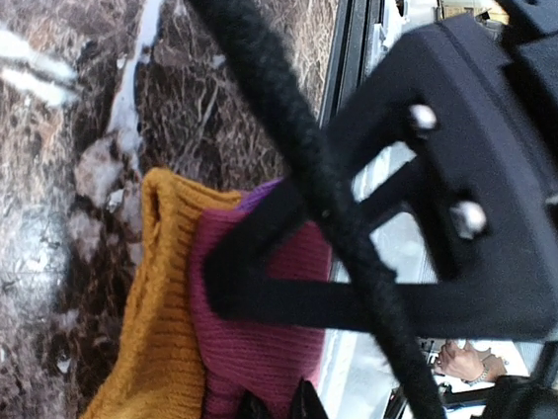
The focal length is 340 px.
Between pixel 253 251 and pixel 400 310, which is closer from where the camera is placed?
pixel 400 310

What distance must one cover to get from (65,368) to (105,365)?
0.01 m

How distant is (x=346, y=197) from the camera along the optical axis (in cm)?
6.0

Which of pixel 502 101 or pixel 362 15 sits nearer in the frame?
pixel 502 101

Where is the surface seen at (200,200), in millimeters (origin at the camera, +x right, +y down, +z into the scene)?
(-20, -2, 86)

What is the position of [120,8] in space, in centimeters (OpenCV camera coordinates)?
(-3.7, -4.7, 6.4)

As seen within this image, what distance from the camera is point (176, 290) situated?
80mm

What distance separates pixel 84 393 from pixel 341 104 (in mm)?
170

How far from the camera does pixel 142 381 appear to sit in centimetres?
7.2

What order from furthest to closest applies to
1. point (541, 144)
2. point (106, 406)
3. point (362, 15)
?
point (362, 15) → point (106, 406) → point (541, 144)

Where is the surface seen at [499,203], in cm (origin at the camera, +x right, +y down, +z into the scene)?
(3.6, -0.1, 4.8)

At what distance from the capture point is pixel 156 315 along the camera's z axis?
75 mm

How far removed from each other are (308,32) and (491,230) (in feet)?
0.41

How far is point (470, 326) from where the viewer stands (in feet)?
0.16

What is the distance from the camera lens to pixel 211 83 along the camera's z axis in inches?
3.70

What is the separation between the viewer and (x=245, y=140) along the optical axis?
0.11 m

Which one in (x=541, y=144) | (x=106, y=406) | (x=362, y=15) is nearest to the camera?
(x=541, y=144)

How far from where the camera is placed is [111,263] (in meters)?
0.07

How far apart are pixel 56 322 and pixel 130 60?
0.06m

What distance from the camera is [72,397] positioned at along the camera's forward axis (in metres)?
0.06

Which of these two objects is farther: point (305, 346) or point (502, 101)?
point (305, 346)

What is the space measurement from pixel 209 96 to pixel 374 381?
0.39 meters
